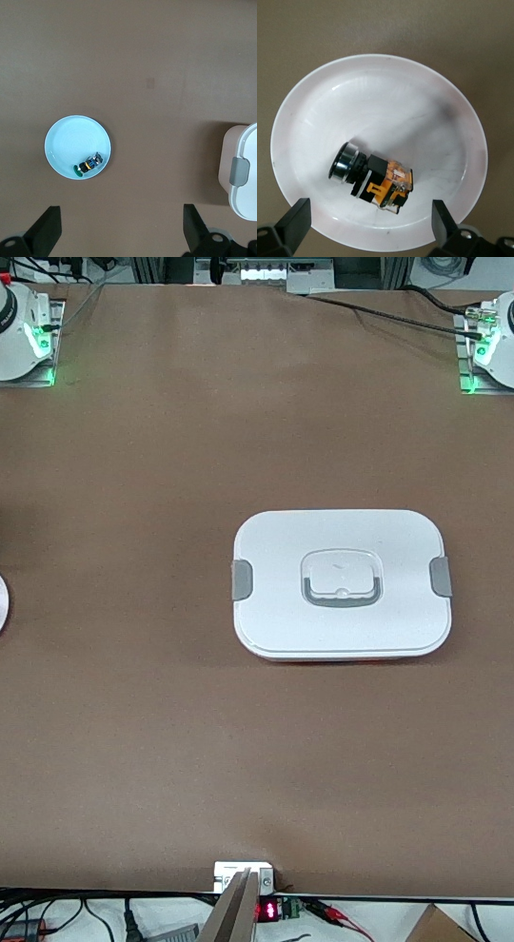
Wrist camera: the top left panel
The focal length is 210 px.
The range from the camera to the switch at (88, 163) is 57 cm.
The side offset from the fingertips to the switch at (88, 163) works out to 12 cm to the left.
